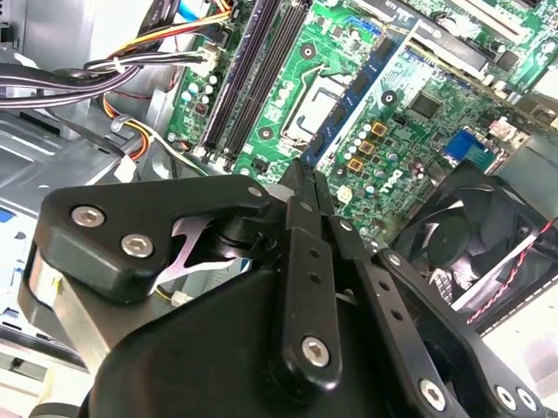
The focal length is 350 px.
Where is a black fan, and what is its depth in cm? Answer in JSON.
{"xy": [471, 236], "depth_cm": 21.4}
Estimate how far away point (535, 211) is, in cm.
18.1
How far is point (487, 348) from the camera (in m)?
0.09
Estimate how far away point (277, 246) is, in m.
0.11
